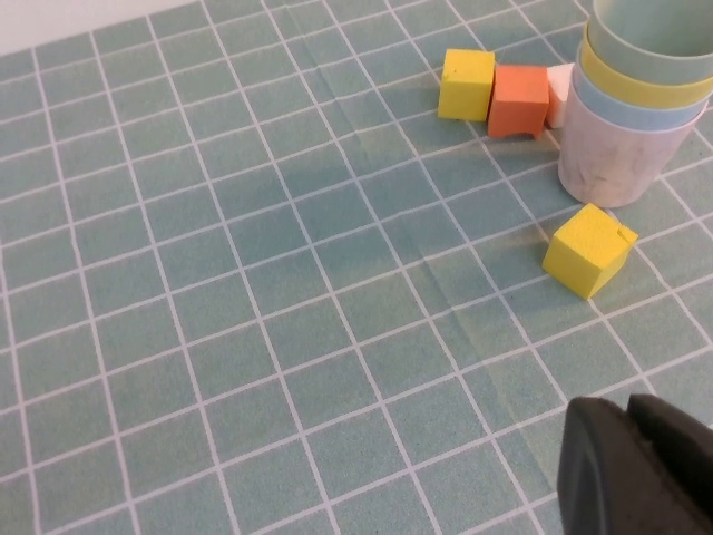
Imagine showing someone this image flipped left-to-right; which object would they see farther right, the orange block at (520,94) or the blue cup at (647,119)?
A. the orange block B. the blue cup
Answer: A.
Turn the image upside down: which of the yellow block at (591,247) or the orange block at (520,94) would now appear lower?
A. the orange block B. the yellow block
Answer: A.
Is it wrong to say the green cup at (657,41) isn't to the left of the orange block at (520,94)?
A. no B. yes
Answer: A.
